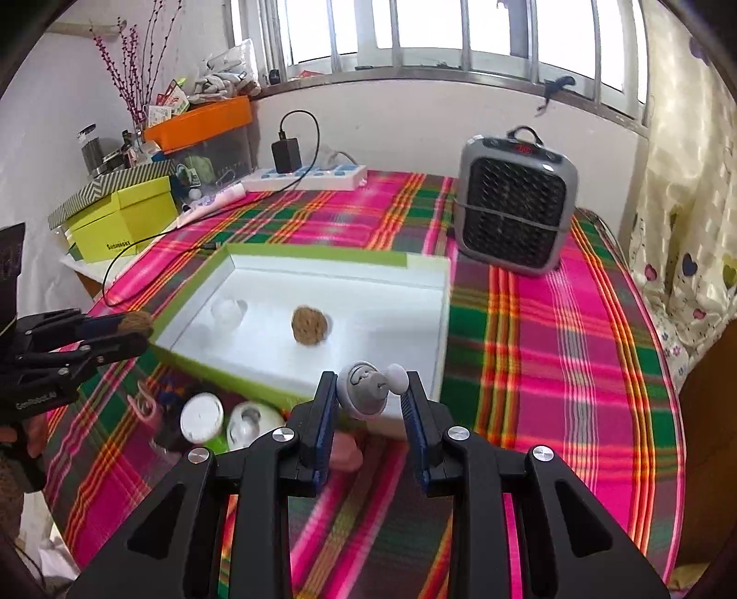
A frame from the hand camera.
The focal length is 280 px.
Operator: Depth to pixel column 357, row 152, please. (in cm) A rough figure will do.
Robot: about 57cm
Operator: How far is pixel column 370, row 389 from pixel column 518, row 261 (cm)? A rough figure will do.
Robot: about 22cm
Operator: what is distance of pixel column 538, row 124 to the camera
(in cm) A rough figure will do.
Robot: about 39cm
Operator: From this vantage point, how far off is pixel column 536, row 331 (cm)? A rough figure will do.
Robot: about 21cm
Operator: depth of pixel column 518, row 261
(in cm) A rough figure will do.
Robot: about 25cm
